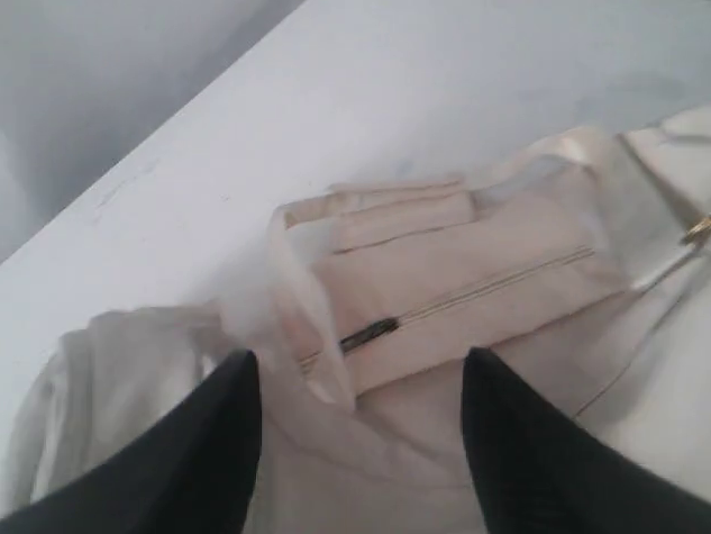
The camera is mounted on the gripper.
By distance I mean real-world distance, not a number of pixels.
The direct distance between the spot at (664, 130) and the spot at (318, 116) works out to 30 cm.
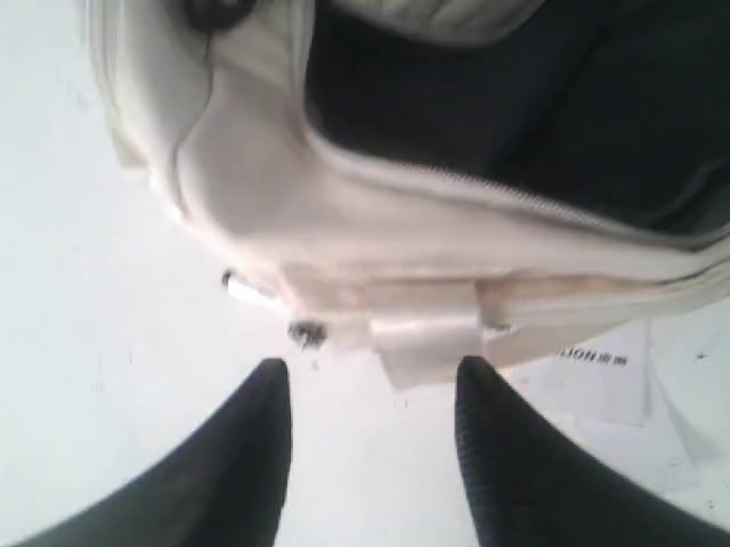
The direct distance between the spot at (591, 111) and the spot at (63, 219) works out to 35 cm.
